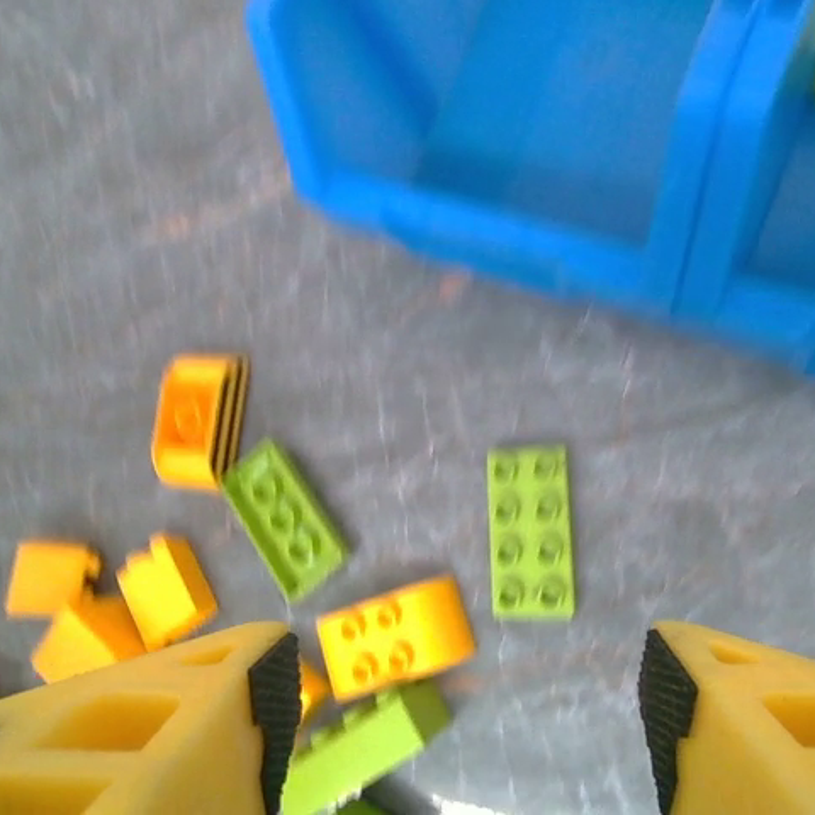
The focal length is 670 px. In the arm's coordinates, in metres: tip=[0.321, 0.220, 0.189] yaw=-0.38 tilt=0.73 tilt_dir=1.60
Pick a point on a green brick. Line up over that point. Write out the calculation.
Green brick: pixel (525, 479)
Spot straight below the gripper: (620, 581)
Offset right in the image: about -0.034 m
Offset up in the image: about 0.039 m
Image right, in the arm's axes = (cos(yaw), sin(yaw)) = (cos(-0.38), sin(-0.38)) = (0.929, -0.371)
Image up, in the arm's axes = (-sin(yaw), cos(yaw)) = (0.371, 0.929)
Move = offset right * image right + offset up * image up = -0.034 * (0.929, -0.371) + 0.039 * (0.371, 0.929) = (-0.017, 0.049) m
New position = tip + move = (0.321, 0.220) + (-0.017, 0.049) = (0.304, 0.269) m
Length of the move = sqrt((-0.017)^2 + 0.049^2) = 0.052 m
Lined up to begin with (within 0.02 m)? 0.052 >= 0.02, so no
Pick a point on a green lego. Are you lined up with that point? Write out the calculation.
Green lego: pixel (386, 730)
Spot straight below the gripper: (620, 581)
Offset right in the image: about -0.082 m
Offset up in the image: about -0.052 m
Image right, in the arm's axes = (cos(yaw), sin(yaw)) = (cos(-0.38), sin(-0.38)) = (0.929, -0.371)
Image up, in the arm's axes = (-sin(yaw), cos(yaw)) = (0.371, 0.929)
Move = offset right * image right + offset up * image up = -0.082 * (0.929, -0.371) + (-0.052) * (0.371, 0.929) = (-0.095, -0.018) m
New position = tip + move = (0.321, 0.220) + (-0.095, -0.018) = (0.226, 0.202) m
Length of the move = sqrt((-0.095)^2 + (-0.018)^2) = 0.097 m
Lined up (within 0.02 m)? 0.097 >= 0.02, so no
